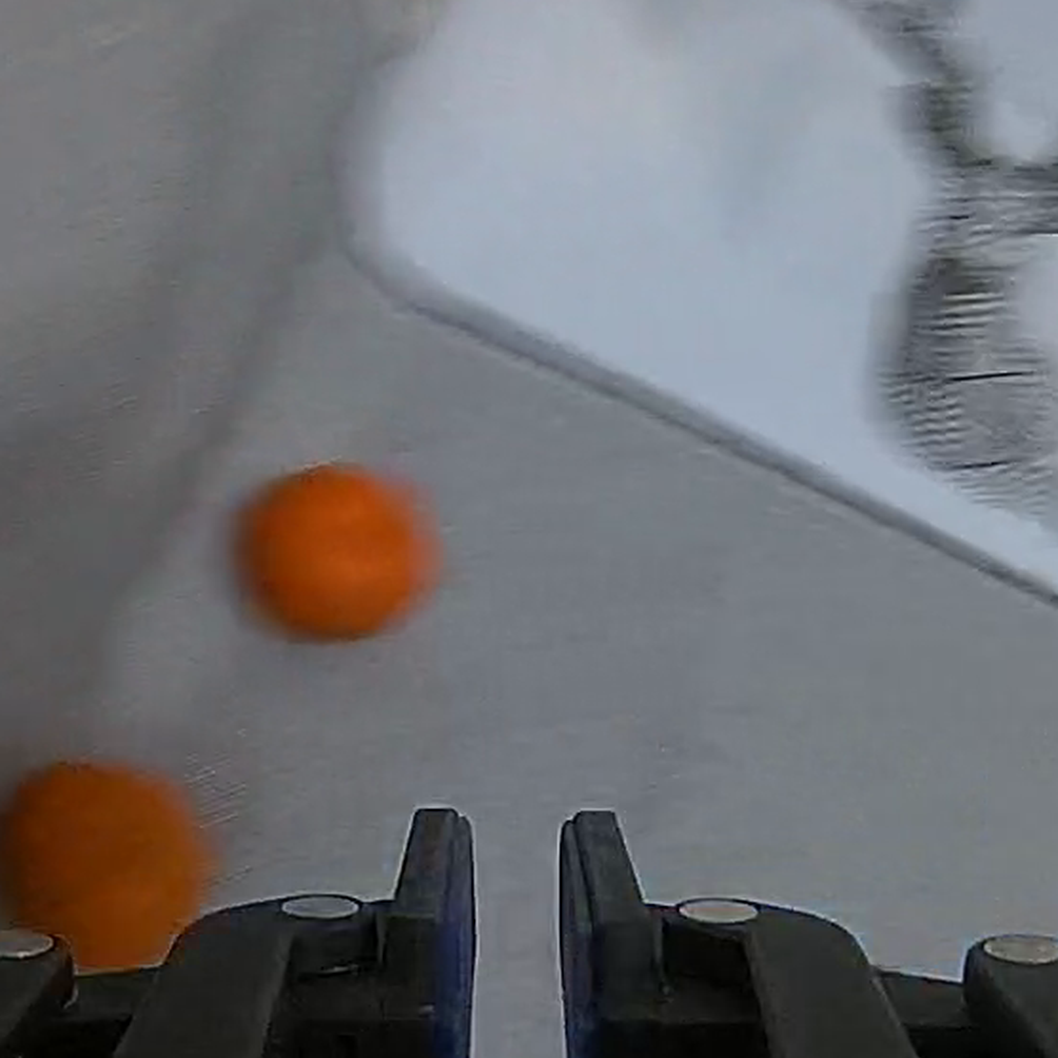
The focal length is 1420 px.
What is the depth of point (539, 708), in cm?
30.8
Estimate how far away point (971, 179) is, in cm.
43.1
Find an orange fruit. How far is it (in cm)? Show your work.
Position in the image: (337, 547)
Edges: (246, 582), (428, 522)
Size in the image = sqrt((428 - 246)**2 + (582 - 522)**2) = 192 px
True size ~ 4.0 cm
Depth = focal length * true size / size in the image = 1420 * 4.0 / 192 = 29.6 cm
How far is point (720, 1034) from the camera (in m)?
0.100
